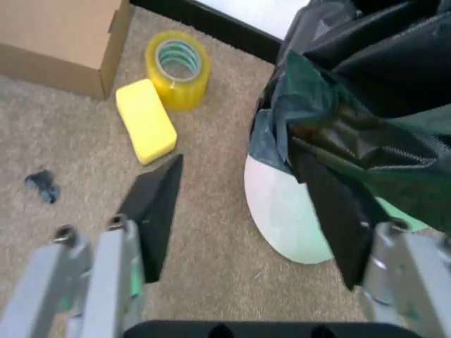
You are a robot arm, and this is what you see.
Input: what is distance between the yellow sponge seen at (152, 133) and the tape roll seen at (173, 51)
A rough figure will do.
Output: ~6 inches
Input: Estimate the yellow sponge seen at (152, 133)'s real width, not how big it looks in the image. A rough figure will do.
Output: ~3 inches
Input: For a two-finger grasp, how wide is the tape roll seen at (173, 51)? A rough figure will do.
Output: ~5 inches
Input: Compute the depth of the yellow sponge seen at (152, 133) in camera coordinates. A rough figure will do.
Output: ~15 inches
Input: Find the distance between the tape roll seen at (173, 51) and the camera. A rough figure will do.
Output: ~18 inches
